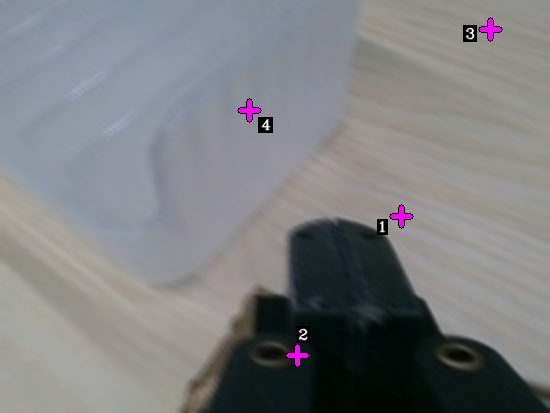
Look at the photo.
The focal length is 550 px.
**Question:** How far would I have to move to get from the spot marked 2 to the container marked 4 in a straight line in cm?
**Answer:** 12.6

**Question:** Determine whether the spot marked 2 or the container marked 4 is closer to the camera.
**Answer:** spot marked 2

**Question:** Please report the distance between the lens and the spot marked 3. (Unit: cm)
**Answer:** 30.2

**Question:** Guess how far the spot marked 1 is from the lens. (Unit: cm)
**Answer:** 23.5

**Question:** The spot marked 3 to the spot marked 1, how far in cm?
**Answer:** 13.7

